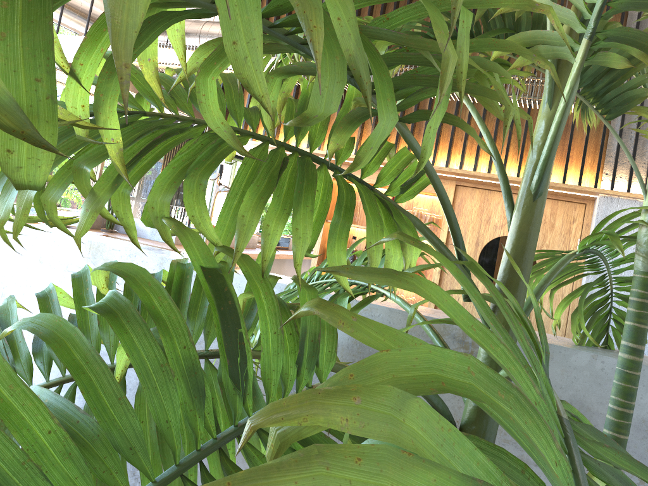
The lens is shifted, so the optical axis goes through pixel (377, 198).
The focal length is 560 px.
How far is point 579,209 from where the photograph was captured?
13.8 feet

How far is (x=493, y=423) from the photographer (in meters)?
1.28

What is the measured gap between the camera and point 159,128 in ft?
3.39

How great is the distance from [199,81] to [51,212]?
13.5 inches

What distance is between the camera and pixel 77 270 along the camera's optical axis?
9.94ft

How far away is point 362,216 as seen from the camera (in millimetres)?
4855

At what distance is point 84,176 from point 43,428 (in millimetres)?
425

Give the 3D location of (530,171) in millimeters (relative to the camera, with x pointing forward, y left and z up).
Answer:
(1294, -352, 62)

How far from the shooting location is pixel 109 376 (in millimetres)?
711

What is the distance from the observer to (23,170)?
0.38 metres

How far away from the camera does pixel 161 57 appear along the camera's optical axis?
11.8ft

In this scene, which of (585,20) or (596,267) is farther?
(596,267)

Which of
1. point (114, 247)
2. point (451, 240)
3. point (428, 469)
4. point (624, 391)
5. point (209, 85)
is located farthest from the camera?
point (451, 240)

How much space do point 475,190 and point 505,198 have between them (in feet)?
10.3

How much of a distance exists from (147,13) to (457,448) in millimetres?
752

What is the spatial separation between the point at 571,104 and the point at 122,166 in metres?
0.87

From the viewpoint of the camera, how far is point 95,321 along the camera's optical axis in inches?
46.3

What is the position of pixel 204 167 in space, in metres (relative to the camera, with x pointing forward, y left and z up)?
(0.95, 0.29, 0.05)

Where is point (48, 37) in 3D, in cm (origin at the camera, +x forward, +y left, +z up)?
(35, 21, 10)

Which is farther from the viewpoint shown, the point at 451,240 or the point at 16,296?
the point at 451,240

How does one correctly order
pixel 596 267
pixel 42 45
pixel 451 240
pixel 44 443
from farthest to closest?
1. pixel 451 240
2. pixel 596 267
3. pixel 44 443
4. pixel 42 45

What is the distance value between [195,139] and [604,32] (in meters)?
0.81

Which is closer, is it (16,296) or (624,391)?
(624,391)
